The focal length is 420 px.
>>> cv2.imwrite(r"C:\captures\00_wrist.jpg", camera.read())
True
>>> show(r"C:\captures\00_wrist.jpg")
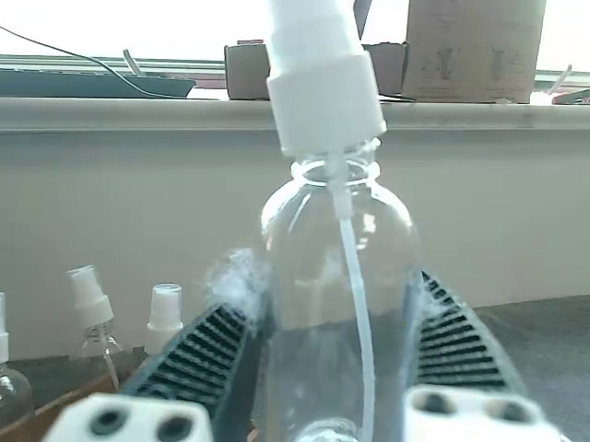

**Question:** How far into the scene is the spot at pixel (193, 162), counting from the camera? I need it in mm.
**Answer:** 440

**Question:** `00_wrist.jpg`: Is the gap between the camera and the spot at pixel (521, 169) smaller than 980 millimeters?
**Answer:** yes

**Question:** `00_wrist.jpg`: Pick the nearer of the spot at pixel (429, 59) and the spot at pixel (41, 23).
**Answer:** spot at pixel (429, 59)

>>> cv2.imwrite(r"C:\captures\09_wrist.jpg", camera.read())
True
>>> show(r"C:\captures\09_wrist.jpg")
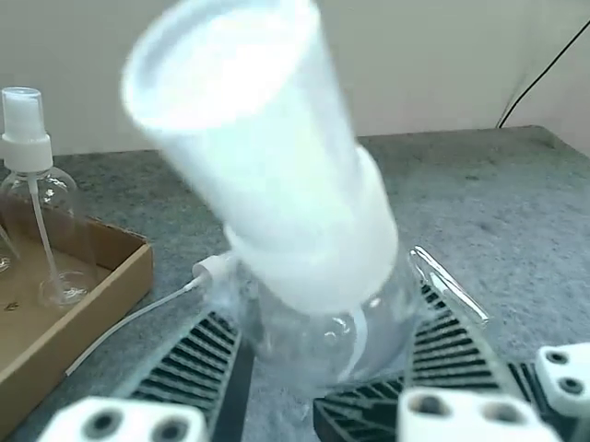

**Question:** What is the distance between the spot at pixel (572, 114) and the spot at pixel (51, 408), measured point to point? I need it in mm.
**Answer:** 801

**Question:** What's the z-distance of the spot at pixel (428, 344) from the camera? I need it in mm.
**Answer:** 91

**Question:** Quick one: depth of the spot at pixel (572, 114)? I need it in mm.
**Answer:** 689

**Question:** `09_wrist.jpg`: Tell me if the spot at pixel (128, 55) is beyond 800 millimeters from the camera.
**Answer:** no

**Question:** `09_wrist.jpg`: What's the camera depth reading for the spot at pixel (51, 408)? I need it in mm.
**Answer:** 222

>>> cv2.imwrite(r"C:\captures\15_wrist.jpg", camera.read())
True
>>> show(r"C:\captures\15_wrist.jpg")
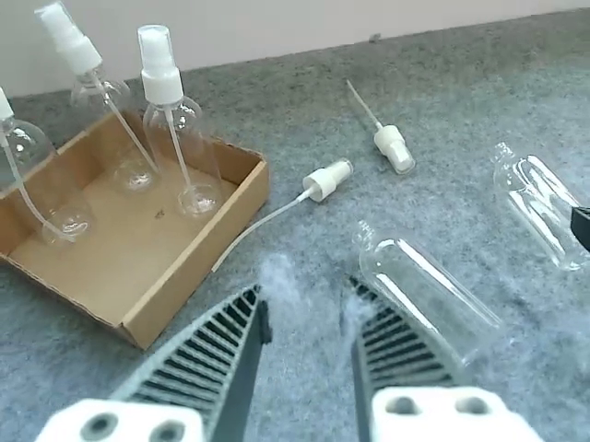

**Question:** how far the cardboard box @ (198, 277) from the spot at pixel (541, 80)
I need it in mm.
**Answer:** 364

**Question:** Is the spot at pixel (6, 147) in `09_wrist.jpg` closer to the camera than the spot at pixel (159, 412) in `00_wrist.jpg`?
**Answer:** no

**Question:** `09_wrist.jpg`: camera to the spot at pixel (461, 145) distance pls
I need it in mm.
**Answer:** 536

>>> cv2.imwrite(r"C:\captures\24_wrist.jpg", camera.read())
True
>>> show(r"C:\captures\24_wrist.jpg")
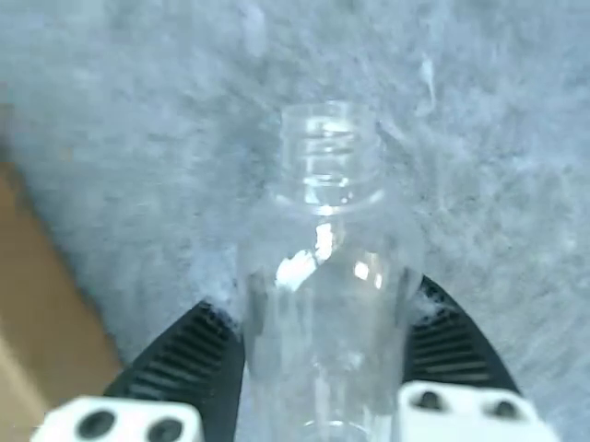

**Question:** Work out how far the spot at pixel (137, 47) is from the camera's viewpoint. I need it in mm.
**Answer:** 118

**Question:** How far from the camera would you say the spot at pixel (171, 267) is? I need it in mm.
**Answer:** 149

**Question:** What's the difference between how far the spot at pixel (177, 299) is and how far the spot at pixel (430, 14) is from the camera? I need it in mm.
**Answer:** 47

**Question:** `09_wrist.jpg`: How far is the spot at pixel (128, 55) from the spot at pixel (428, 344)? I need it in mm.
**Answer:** 414

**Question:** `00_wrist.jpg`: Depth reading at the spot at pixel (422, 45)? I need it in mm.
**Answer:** 496

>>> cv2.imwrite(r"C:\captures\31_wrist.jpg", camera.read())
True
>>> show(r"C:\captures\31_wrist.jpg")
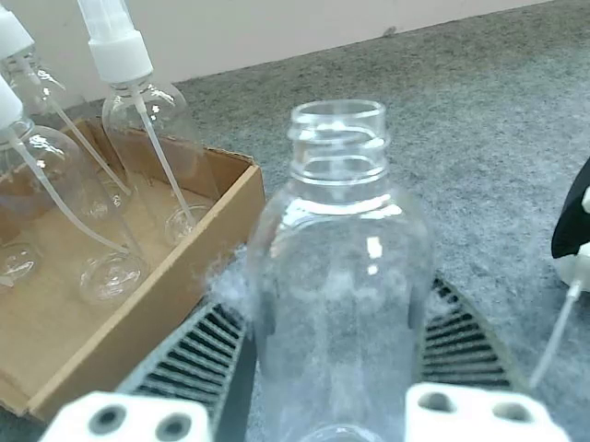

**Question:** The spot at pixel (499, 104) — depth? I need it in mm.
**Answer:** 320

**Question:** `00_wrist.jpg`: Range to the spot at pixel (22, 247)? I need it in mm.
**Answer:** 421

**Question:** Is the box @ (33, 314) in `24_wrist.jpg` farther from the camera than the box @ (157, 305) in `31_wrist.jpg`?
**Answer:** no

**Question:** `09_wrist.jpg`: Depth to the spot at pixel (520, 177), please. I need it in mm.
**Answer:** 487

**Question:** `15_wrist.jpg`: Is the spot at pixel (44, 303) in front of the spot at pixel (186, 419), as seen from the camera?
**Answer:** no

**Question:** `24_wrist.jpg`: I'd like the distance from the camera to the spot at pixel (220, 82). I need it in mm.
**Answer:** 120

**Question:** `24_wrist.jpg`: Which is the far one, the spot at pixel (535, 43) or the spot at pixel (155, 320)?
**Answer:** spot at pixel (155, 320)

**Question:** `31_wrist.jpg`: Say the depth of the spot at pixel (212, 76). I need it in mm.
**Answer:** 404

